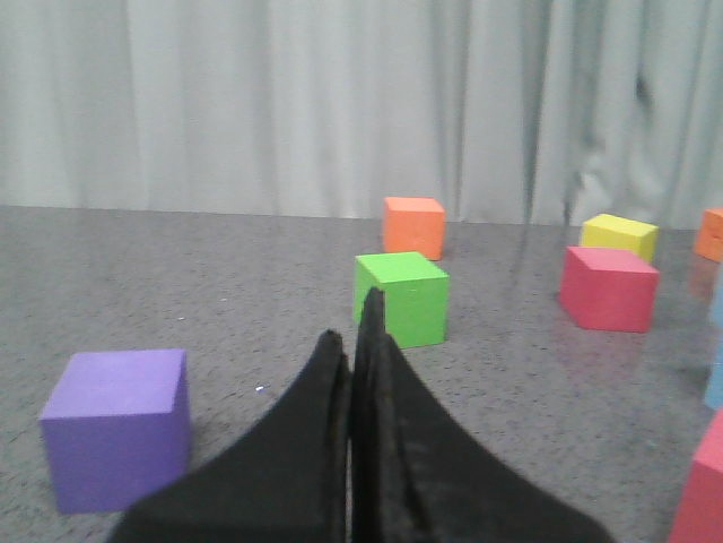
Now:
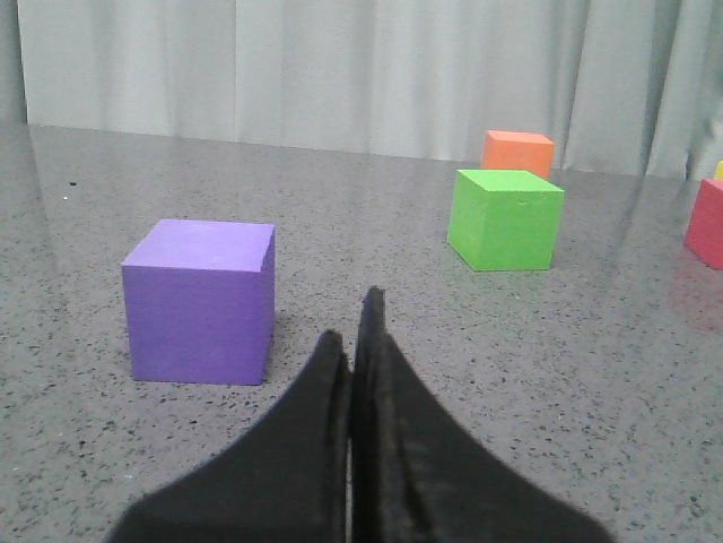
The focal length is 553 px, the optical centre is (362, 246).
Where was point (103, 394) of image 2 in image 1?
[30, 533]
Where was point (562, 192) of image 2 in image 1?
[446, 278]
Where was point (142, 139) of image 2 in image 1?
[45, 214]
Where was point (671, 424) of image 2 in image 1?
hidden
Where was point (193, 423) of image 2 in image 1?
out of view
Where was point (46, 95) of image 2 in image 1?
out of view
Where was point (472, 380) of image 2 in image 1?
hidden
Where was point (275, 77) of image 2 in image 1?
[181, 148]
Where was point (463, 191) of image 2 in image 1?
[363, 277]
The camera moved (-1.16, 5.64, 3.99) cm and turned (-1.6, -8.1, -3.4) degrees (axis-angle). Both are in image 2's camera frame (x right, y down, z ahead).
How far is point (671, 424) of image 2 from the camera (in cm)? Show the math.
Match in image 1: hidden, so can't triangulate
Estimated depth ≈ 25.9 cm
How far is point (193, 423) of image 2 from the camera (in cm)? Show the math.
Match in image 1: out of view, so can't triangulate
Estimated depth ≈ 23.6 cm
